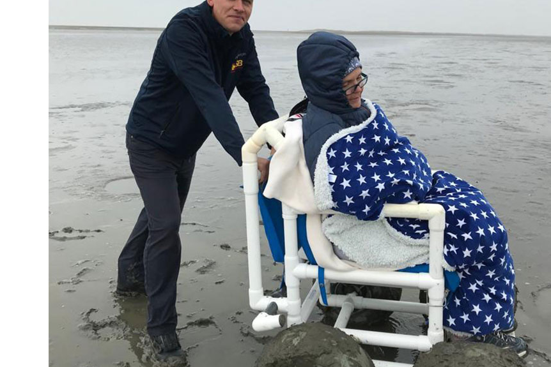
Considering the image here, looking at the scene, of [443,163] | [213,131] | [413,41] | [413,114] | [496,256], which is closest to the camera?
[496,256]

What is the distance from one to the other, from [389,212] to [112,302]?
260 centimetres

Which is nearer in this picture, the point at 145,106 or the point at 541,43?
the point at 145,106

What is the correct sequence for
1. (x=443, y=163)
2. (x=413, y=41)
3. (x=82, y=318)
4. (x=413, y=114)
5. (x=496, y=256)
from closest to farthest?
(x=496, y=256), (x=82, y=318), (x=443, y=163), (x=413, y=114), (x=413, y=41)

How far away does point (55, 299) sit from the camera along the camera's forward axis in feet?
14.9

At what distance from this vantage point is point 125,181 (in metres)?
7.63

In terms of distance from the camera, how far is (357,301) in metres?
3.65

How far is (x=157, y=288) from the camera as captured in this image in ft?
12.1

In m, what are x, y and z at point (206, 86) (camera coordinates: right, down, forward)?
(-0.38, -0.54, 3.36)

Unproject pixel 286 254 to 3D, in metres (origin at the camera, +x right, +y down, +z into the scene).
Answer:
(0.06, 0.36, 3.02)

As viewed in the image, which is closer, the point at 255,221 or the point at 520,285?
the point at 255,221

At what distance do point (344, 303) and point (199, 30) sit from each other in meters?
1.80

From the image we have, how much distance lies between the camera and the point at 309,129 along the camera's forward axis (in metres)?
2.87

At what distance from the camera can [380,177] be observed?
2.75 metres

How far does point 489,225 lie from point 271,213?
1.11m

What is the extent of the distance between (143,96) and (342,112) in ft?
4.75

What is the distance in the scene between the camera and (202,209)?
6594 mm

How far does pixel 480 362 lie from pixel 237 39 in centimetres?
234

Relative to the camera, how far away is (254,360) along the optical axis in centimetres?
368

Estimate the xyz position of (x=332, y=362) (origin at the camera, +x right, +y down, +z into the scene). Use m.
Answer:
(0.26, 0.82, 2.71)

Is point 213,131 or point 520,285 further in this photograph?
point 520,285

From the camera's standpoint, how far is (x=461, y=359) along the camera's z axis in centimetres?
258

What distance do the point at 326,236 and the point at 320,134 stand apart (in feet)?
1.65
